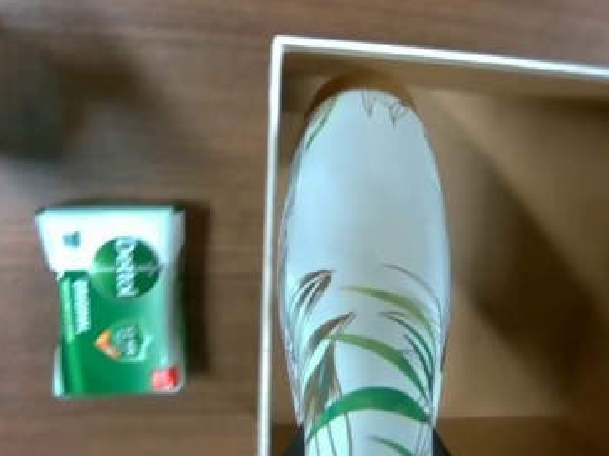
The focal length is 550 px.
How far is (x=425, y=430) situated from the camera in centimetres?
7.2

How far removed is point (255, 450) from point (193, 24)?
21.7 centimetres

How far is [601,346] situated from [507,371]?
0.05 meters

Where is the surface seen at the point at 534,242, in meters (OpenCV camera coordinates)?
(0.124, 0.008, 0.282)

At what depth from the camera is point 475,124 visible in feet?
0.88

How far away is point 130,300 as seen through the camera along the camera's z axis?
0.24 m

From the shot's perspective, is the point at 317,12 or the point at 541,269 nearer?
the point at 317,12

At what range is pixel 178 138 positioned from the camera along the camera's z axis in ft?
0.86

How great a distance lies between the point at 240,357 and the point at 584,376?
18.9 cm

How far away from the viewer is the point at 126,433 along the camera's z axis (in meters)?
0.29

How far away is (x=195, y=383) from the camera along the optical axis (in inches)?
11.29

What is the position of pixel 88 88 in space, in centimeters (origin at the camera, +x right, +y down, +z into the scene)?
(-9.5, -6.2, 25.7)

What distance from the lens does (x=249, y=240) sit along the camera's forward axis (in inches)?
10.77

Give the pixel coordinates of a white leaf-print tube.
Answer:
[363,269]

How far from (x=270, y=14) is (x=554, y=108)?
0.485 ft

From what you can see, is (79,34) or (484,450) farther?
(484,450)

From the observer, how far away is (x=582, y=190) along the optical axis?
0.28 meters
